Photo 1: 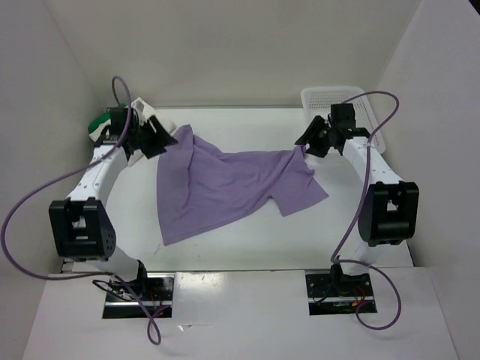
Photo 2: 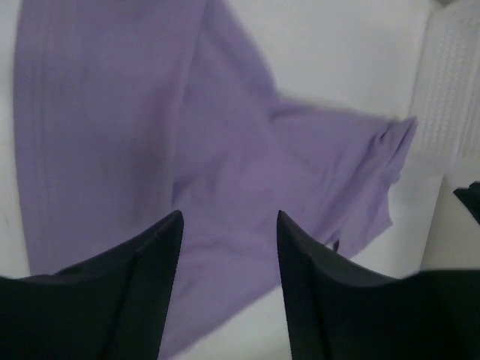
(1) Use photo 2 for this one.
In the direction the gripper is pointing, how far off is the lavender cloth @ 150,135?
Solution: roughly 13.6 centimetres
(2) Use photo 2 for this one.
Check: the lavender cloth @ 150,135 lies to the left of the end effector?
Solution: yes
